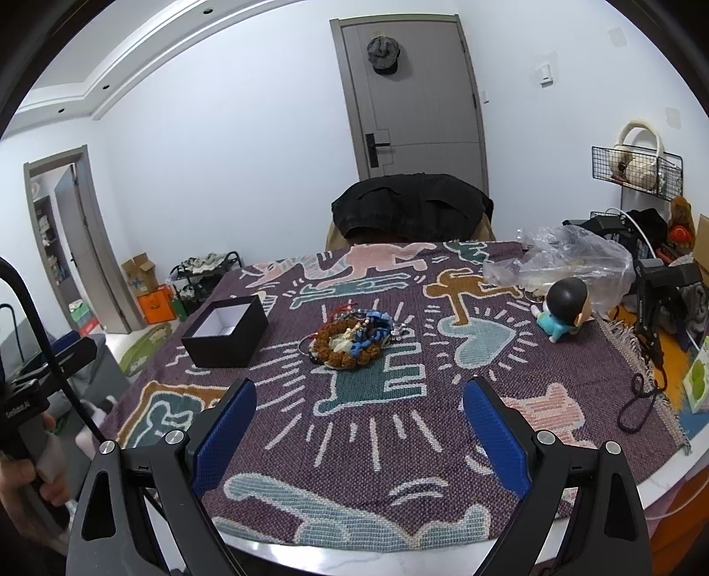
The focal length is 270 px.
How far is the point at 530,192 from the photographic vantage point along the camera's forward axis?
109.5 cm

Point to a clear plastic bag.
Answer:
(572,256)

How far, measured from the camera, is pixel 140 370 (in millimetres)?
1601

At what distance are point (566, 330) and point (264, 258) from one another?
80.30 inches

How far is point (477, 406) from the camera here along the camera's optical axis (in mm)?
97

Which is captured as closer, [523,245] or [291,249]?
[523,245]

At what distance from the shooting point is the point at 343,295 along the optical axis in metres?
0.513

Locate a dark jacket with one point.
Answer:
(410, 208)

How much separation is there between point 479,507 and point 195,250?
95.73 inches

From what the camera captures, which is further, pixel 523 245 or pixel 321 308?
pixel 523 245

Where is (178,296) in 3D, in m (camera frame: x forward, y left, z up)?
(1.973, 1.549, 0.076)

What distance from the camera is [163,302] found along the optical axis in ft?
6.953

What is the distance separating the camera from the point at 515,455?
0.208 feet

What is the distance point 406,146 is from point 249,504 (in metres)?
1.873

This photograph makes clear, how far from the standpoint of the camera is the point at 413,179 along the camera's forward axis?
80.4 cm

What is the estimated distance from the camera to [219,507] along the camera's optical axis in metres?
0.185

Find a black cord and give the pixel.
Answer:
(640, 399)

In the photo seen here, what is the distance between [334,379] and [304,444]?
96 mm

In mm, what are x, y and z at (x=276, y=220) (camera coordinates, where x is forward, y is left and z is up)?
(1854, 597, 611)

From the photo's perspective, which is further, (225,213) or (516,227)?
(225,213)
